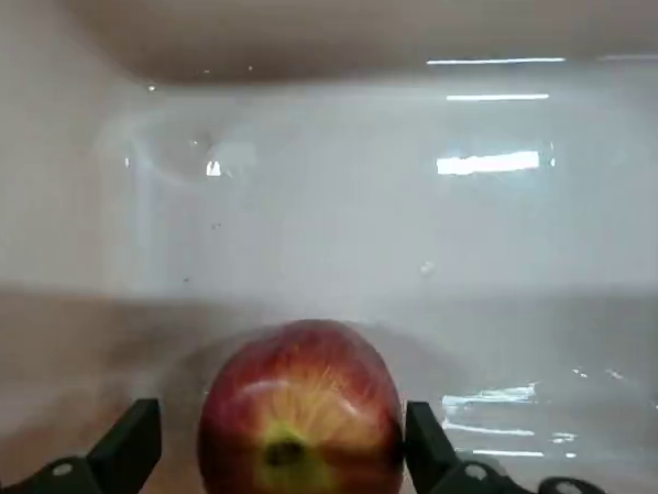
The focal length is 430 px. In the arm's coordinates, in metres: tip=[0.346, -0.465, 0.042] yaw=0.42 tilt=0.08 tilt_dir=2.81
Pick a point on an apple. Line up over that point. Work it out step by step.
Apple: pixel (300, 424)
Going straight down, the gripper lands at: (285, 408)
Error right in the image ~ 0.008 m
Error up in the image ~ 0.005 m (as if seen from straight overhead; perspective puts the point's pixel below the landing spot)
Image right, in the arm's axes = (cos(yaw), sin(yaw)) = (cos(0.42), sin(0.42)) = (0.913, 0.408)
Image up, in the arm's axes = (-sin(yaw), cos(yaw)) = (-0.408, 0.913)
Move = error right * image right + error up * image up = 0.008 * (0.913, 0.408) + 0.005 * (-0.408, 0.913) = (0.005, 0.008) m
Goal = tip + move = (0.346, -0.465) + (0.005, 0.008) = (0.351, -0.457) m
Distance to move = sqrt(0.005**2 + 0.008**2) = 0.009 m
Lined up before moving (within 0.02 m)? 0.009 < 0.02, so yes
